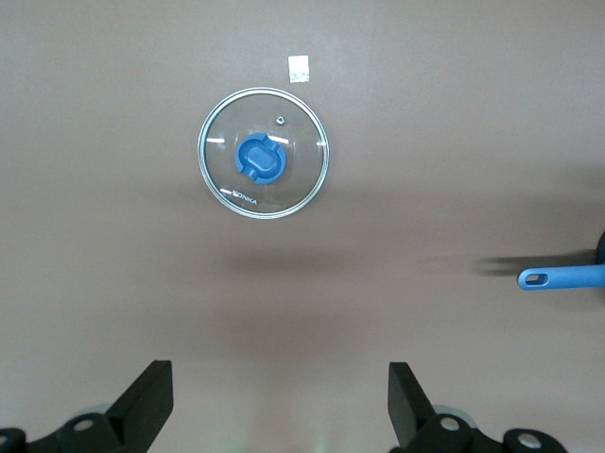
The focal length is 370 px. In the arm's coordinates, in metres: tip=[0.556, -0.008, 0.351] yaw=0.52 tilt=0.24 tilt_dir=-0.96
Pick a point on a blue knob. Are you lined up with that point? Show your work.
Blue knob: at (259, 155)
Where the gripper would land: (291, 193)
Error right in the picture ≈ -0.038 m
Error up in the picture ≈ 0.057 m
Picture right, in the arm's axes = (cos(yaw), sin(yaw)) = (cos(0.52), sin(0.52)) = (0.868, 0.497)
Picture up, in the arm's axes = (-sin(yaw), cos(yaw)) = (-0.497, 0.868)
Move = error right · picture right + error up · picture up = -0.038 · (0.868, 0.497) + 0.057 · (-0.497, 0.868) = (-0.061, 0.031) m
Target = tip + move = (0.556, -0.008) + (-0.061, 0.031) = (0.495, 0.023) m
Distance to move = √((-0.061)² + 0.031²) = 0.068 m
Lined up (within 0.02 m)? 0.068 ≥ 0.02, so no
